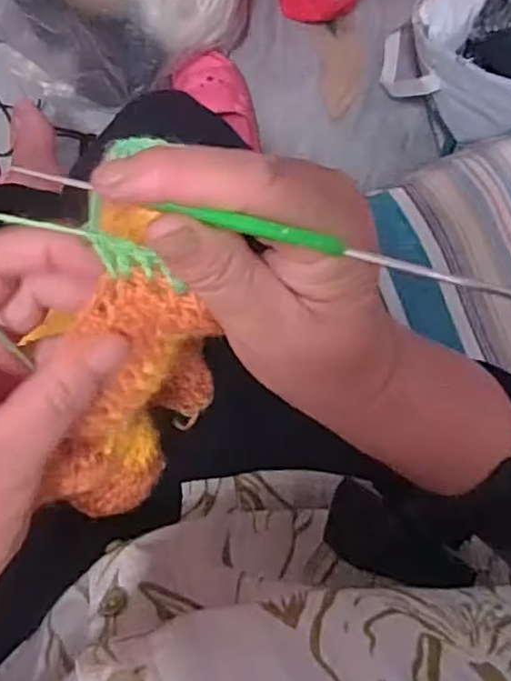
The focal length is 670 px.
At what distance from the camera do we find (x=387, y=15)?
3.487 feet

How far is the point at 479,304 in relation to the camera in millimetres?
529

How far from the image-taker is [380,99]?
3.404ft

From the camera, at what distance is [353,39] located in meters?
1.059

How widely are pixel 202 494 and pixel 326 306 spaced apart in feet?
0.702

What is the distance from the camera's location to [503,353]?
0.532 metres

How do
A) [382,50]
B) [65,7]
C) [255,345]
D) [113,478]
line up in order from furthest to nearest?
[382,50] > [65,7] > [113,478] > [255,345]

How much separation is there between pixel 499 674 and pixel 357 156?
915 mm

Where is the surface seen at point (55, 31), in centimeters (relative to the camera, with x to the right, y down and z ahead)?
(-25.7, -39.6, 79.6)

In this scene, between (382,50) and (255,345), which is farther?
(382,50)

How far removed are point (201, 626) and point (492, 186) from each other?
1.355ft

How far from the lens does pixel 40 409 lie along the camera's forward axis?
0.695ft

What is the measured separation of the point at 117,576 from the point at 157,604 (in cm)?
2.6

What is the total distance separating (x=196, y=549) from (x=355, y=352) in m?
0.169

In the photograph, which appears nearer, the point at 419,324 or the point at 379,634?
the point at 379,634

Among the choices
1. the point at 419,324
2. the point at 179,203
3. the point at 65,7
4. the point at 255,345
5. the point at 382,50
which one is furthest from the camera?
the point at 382,50

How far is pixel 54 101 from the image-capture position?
979 millimetres

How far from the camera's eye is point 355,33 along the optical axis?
1.060 meters

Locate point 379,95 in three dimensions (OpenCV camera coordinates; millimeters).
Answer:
(195, -387, 1038)

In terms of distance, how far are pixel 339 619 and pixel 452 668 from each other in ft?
0.122

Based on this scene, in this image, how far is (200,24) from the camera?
0.903 meters

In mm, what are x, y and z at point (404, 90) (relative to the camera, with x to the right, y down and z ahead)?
(227, -385, 1013)

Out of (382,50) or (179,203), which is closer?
(179,203)
